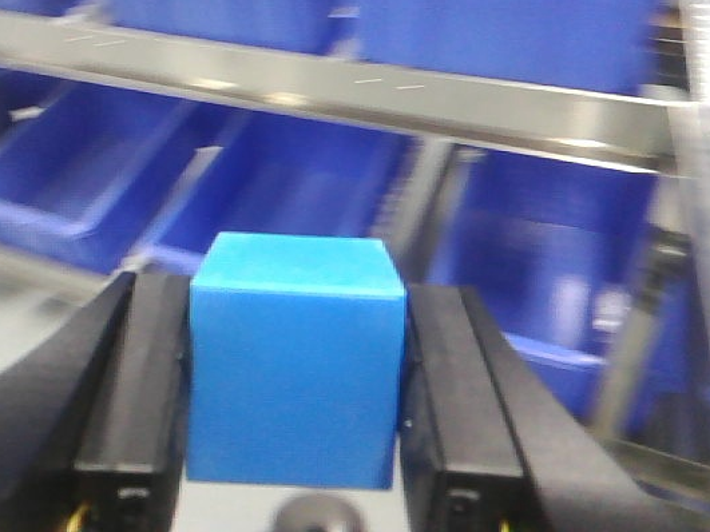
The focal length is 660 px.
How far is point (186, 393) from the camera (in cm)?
10.1
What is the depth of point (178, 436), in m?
0.092
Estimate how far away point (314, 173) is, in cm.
147.3
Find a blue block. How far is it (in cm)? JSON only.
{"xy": [300, 317], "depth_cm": 10.3}
